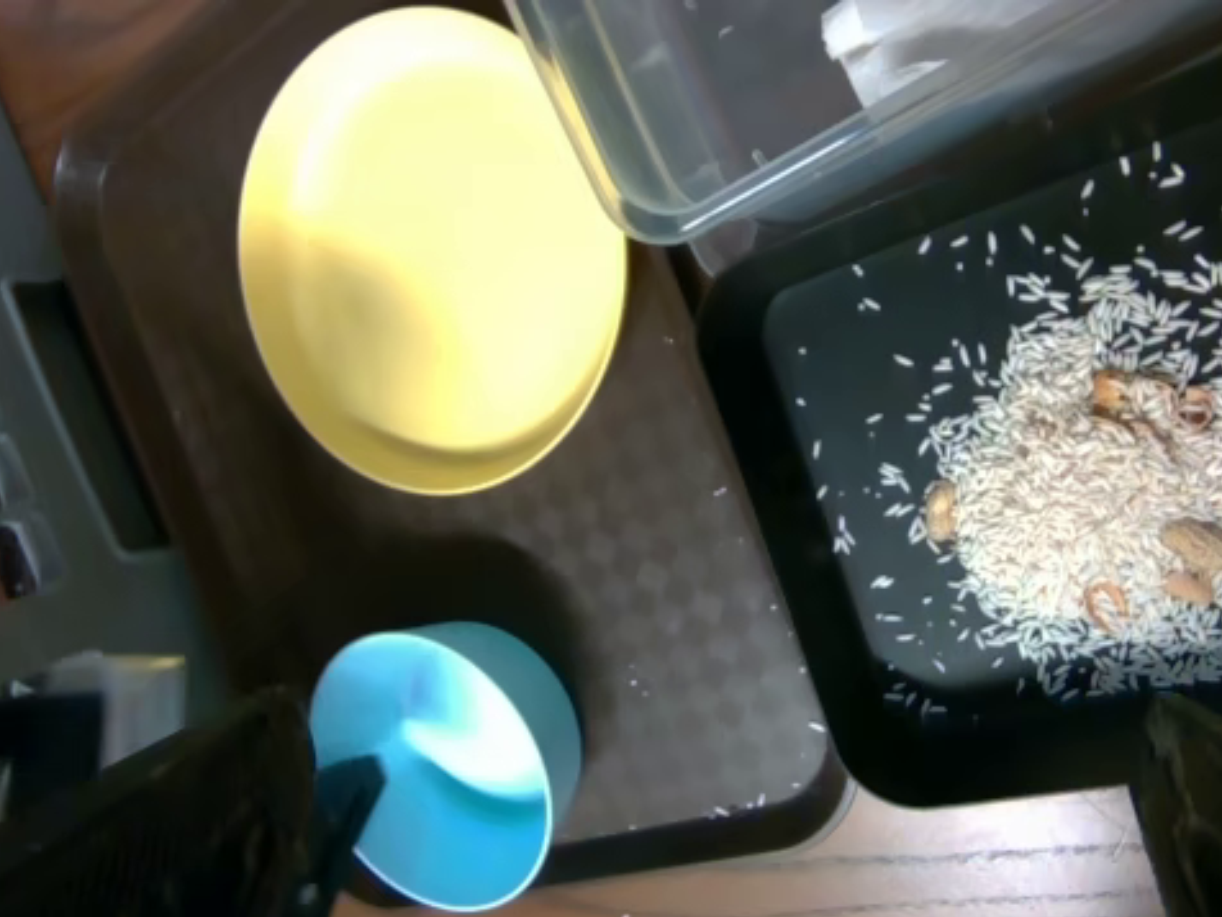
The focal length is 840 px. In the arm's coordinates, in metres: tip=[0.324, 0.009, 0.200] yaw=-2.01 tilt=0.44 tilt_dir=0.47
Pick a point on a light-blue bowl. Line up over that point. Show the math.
Light-blue bowl: pixel (442, 697)
Where the gripper would land: (926, 471)
Offset right in the image ≈ -0.204 m
Offset up in the image ≈ -0.114 m
Image right, in the arm's axes = (cos(yaw), sin(yaw)) = (cos(-2.01), sin(-2.01)) = (-0.425, -0.905)
Image up, in the arm's axes = (-sin(yaw), cos(yaw)) = (0.905, -0.425)
Move = offset right × image right + offset up × image up = -0.204 × (-0.425, -0.905) + (-0.114) × (0.905, -0.425) = (-0.016, 0.233) m
Target = tip + move = (0.324, 0.009) + (-0.016, 0.233) = (0.308, 0.242) m
Length of the move = √((-0.016)² + 0.233²) = 0.234 m
Already lined up (within 0.02 m)? 0.234 ≥ 0.02, so no
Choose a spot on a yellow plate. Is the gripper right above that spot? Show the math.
Yellow plate: pixel (430, 240)
Where the gripper would land: (926, 471)
Offset right in the image ≈ -0.202 m
Offset up in the image ≈ 0.083 m
Image right, in the arm's axes = (cos(yaw), sin(yaw)) = (cos(-2.01), sin(-2.01)) = (-0.425, -0.905)
Image up, in the arm's axes = (-sin(yaw), cos(yaw)) = (0.905, -0.425)
Move = offset right × image right + offset up × image up = -0.202 × (-0.425, -0.905) + 0.083 × (0.905, -0.425) = (0.161, 0.148) m
Target = tip + move = (0.324, 0.009) + (0.161, 0.148) = (0.485, 0.157) m
Length of the move = √(0.161² + 0.148²) = 0.219 m
Lined up (within 0.02 m)? 0.219 ≥ 0.02, so no
